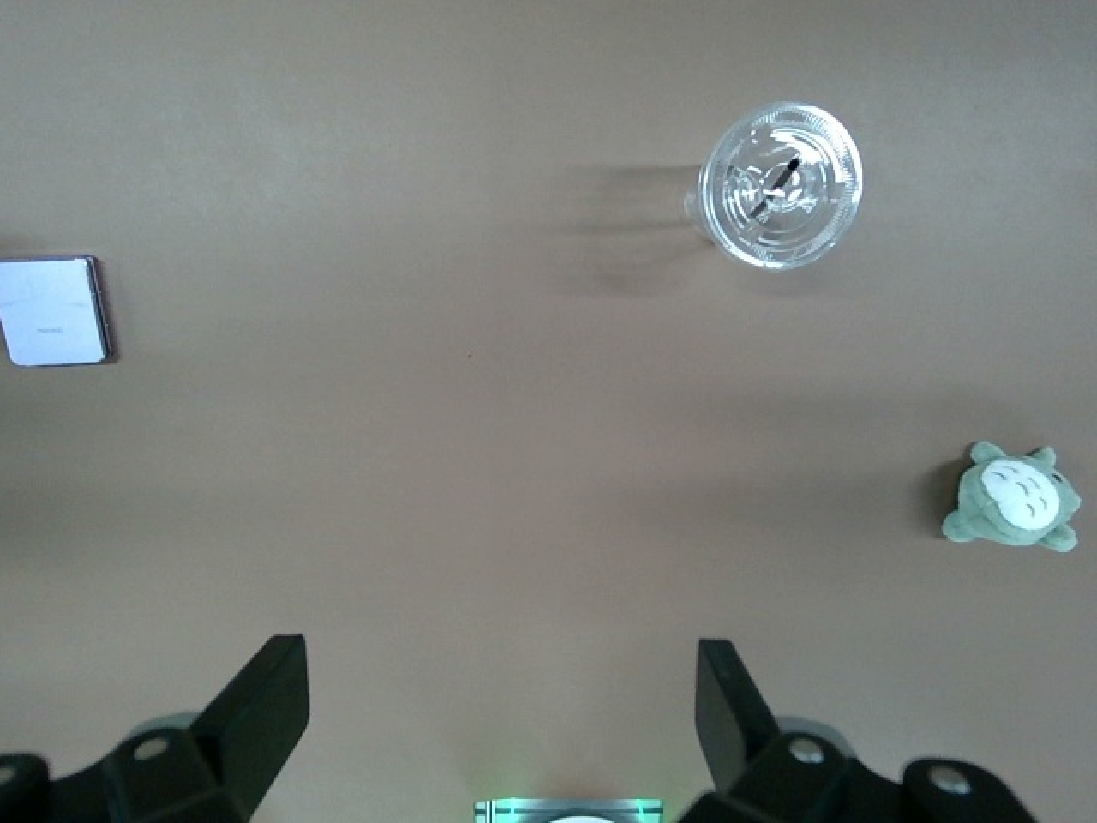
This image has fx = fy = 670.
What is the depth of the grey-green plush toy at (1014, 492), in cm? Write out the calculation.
Physical size ≈ 7.4 cm
Endpoints: (1009, 544), (1018, 457)
Apparent size = √((1018 - 1009)² + (544 - 457)²) = 87 px
Depth = focal length · physical size / apparent size = 670 · 7.4 / 87 = 57.0 cm
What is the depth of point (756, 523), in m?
0.616
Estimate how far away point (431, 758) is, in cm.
67.3
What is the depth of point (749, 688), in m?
0.123
